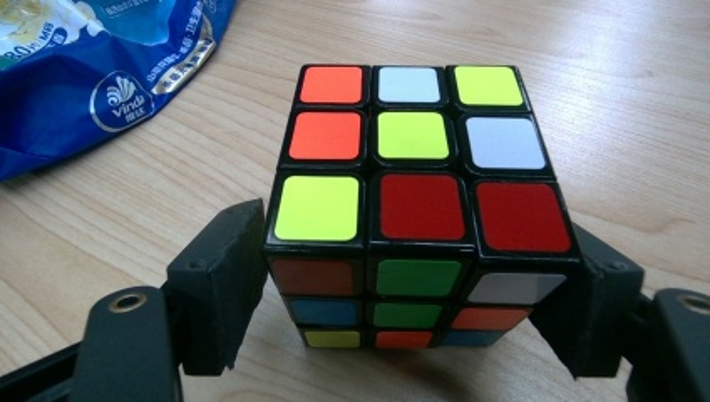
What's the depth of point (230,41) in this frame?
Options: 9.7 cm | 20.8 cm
20.8 cm
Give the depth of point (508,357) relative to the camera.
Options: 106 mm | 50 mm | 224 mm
106 mm
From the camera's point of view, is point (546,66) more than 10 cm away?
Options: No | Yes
Yes
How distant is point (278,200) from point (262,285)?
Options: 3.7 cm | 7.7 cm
3.7 cm
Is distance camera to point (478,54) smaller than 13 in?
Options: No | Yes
Yes
